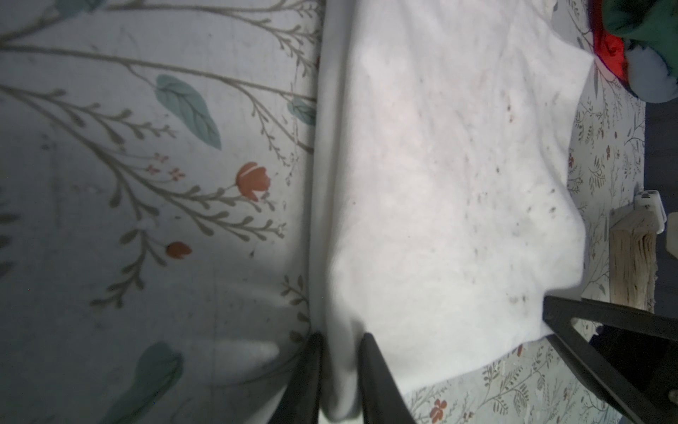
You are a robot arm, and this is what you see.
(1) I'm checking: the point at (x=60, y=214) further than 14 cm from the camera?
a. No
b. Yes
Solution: a
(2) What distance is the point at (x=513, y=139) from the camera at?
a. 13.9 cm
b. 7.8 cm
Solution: a
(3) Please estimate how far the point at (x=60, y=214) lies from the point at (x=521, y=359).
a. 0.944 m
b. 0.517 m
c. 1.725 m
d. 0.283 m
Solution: d
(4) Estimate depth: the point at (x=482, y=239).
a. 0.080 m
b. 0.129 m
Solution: b
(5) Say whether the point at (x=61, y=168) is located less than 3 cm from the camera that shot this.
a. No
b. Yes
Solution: a
